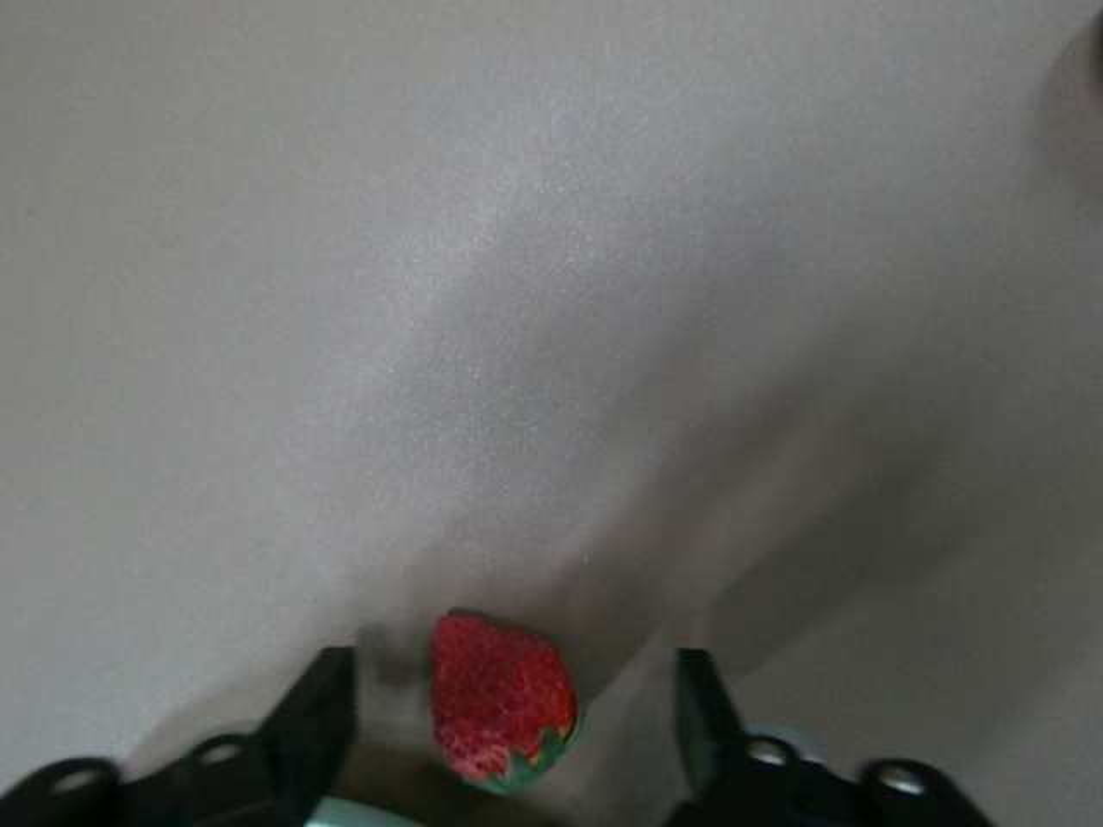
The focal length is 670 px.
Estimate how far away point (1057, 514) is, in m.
0.142
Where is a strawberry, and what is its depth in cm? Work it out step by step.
Position in the image: (507, 719)
Endpoints: (433, 704), (574, 700)
Span in pixels = √((574 - 433)² + (704 - 700)²) = 141 px
True span ≈ 3.1 cm
Distance = focal length · true span / span in pixels = 670 · 3.1 / 141 = 14.7 cm
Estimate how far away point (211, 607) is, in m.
0.166
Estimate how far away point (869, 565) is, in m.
0.148
